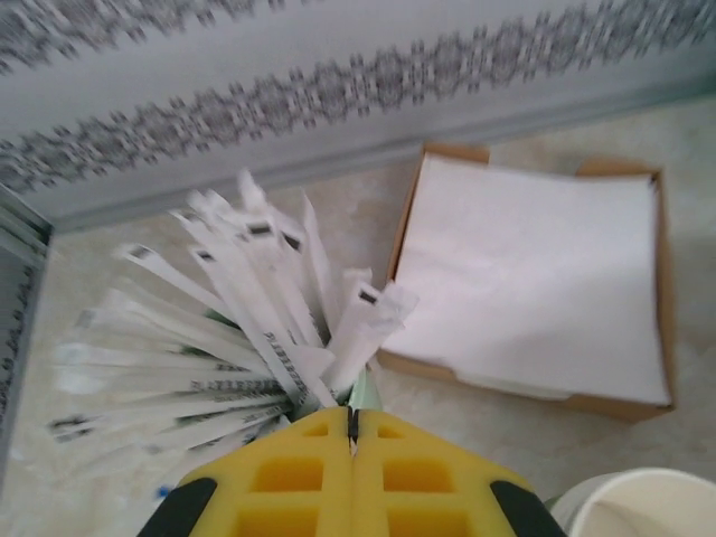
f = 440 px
Operator: How far away does the wrapped-stick cup at 224,324 sit from the point where this was shot?
A) 145mm
B) 252mm
Robot: B) 252mm
Operator: Give me the depth of the spot at pixel 137,237.
A) 288mm
B) 489mm
C) 170mm
D) 831mm
Robot: B) 489mm
Operator: the spot at pixel 162,73 or the spot at pixel 689,436 nearer to camera
A) the spot at pixel 162,73
B) the spot at pixel 689,436
Robot: B) the spot at pixel 689,436
Operator: How far is the spot at pixel 500,418 from me, looking through this camera?
A) 764mm
B) 351mm
Robot: B) 351mm
Operator: What depth does the camera see the spot at pixel 275,374 at?
A) 260mm
B) 445mm
Robot: A) 260mm
Operator: Which one is closer up, the spot at pixel 340,207 or the spot at pixel 350,280?
A) the spot at pixel 350,280
B) the spot at pixel 340,207
Robot: A) the spot at pixel 350,280
